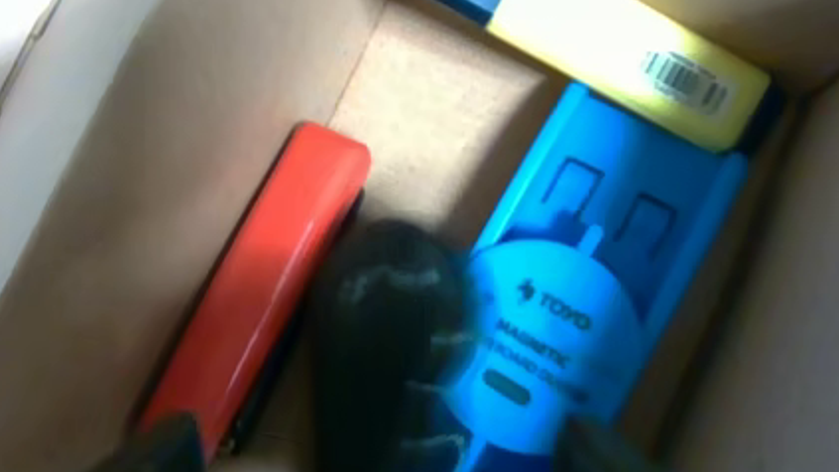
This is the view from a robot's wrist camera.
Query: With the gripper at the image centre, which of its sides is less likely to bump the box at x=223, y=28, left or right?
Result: right
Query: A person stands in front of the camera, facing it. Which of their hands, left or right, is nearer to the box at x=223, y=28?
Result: right
